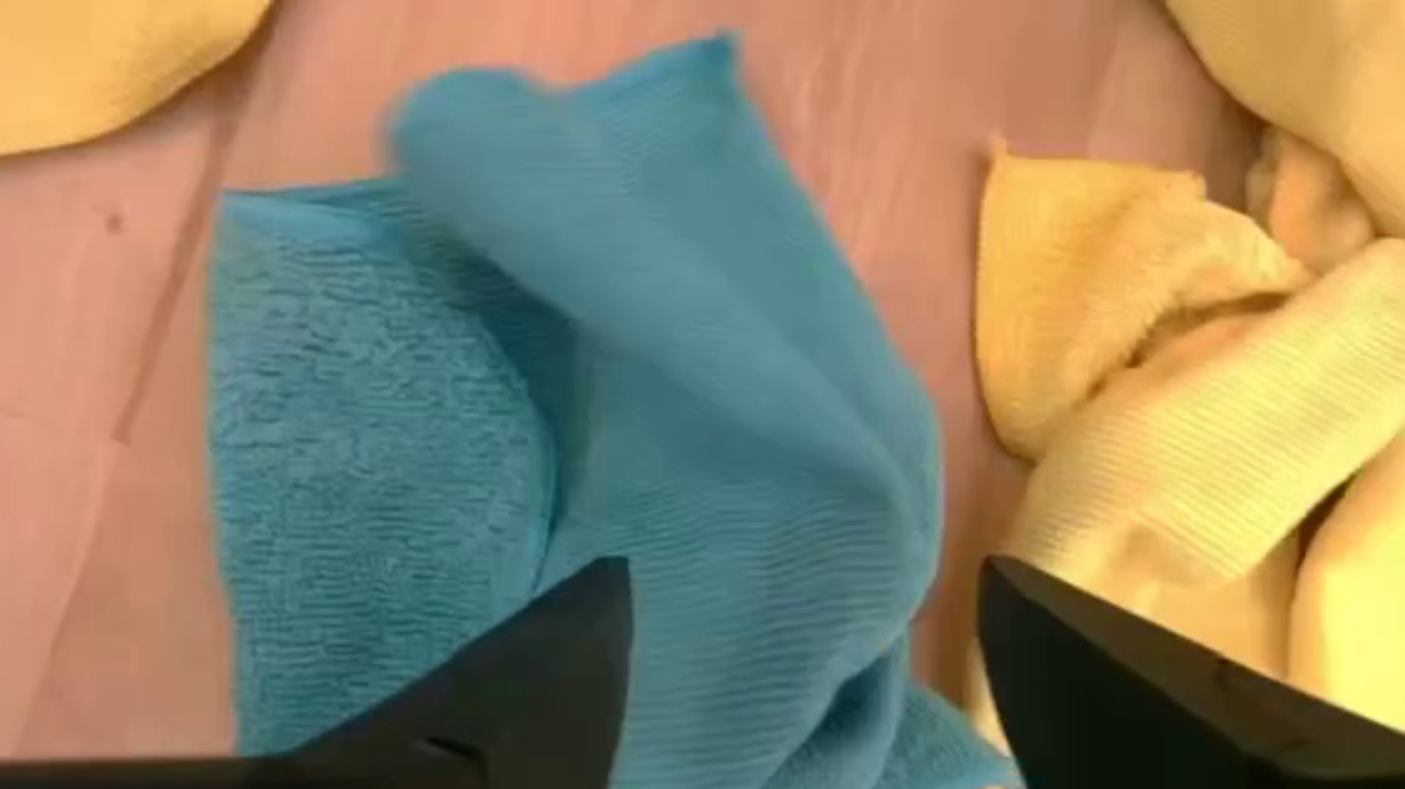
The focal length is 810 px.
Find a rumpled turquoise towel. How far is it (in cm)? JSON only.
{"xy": [653, 474], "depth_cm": 15.2}
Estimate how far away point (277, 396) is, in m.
0.15
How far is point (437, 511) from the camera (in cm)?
15.8
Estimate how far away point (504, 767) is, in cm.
6.2
